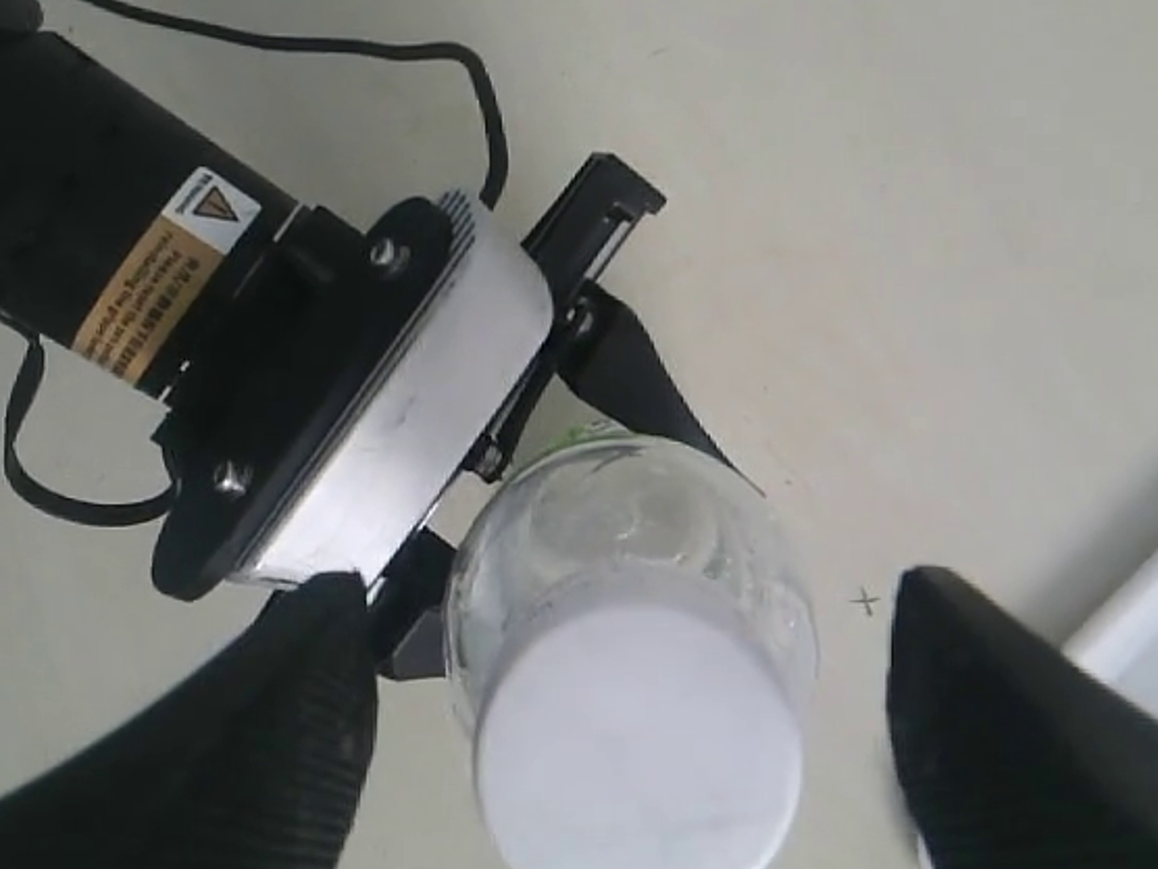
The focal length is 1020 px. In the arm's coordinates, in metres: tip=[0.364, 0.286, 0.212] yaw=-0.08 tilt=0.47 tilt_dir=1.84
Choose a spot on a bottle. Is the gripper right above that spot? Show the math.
Bottle: at (634, 630)
Spot straight below the gripper: (637, 653)
Error right in the picture ≈ -0.001 m
Error up in the picture ≈ 0.003 m
Picture right, in the arm's axes = (cos(yaw), sin(yaw)) = (cos(-0.08), sin(-0.08)) = (0.997, -0.080)
Picture up, in the arm's axes = (-sin(yaw), cos(yaw)) = (0.080, 0.997)
Move = error right × picture right + error up × picture up = -0.001 × (0.997, -0.080) + 0.003 × (0.080, 0.997) = (-0.001, 0.003) m
New position = tip + move = (0.364, 0.286) + (-0.001, 0.003) = (0.363, 0.289) m
Distance to move = √((-0.001)² + 0.003²) = 0.003 m
Lined up (within 0.02 m)? 0.003 < 0.02, so yes
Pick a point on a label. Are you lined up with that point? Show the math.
Label: at (161, 276)
Spot straight below the gripper: (637, 653)
Error right in the picture ≈ -0.107 m
Error up in the picture ≈ 0.058 m
Picture right, in the arm's axes = (cos(yaw), sin(yaw)) = (cos(-0.08), sin(-0.08)) = (0.997, -0.080)
Picture up, in the arm's axes = (-sin(yaw), cos(yaw)) = (0.080, 0.997)
Move = error right × picture right + error up × picture up = -0.107 × (0.997, -0.080) + 0.058 × (0.080, 0.997) = (-0.102, 0.066) m
New position = tip + move = (0.364, 0.286) + (-0.102, 0.066) = (0.262, 0.352) m
Distance to move = √((-0.102)² + 0.066²) = 0.121 m
Lined up (within 0.02 m)? 0.121 ≥ 0.02, so no
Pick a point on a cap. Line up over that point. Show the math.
Cap: at (638, 738)
Spot straight below the gripper: (637, 653)
Error right in the picture ≈ 0.000 m
Error up in the picture ≈ -0.009 m
Picture right, in the arm's axes = (cos(yaw), sin(yaw)) = (cos(-0.08), sin(-0.08)) = (0.997, -0.080)
Picture up, in the arm's axes = (-sin(yaw), cos(yaw)) = (0.080, 0.997)
Move = error right × picture right + error up × picture up = 0.000 × (0.997, -0.080) + (-0.009) × (0.080, 0.997) = (-0.001, -0.009) m
New position = tip + move = (0.364, 0.286) + (-0.001, -0.009) = (0.363, 0.277) m
Distance to move = √((-0.001)² + (-0.009)²) = 0.009 m
Lined up already (within 0.02 m)? 0.009 < 0.02, so yes
